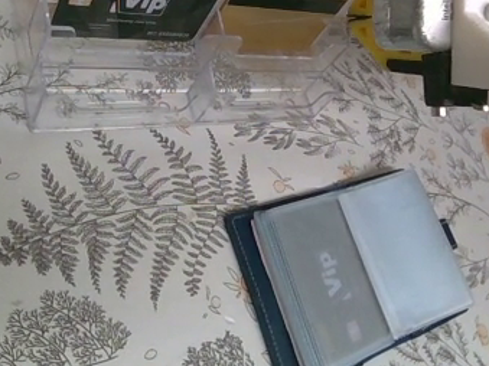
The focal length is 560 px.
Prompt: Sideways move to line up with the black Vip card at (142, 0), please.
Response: left: 4.2 centimetres

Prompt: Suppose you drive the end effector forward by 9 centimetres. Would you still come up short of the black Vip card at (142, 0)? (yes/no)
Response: yes

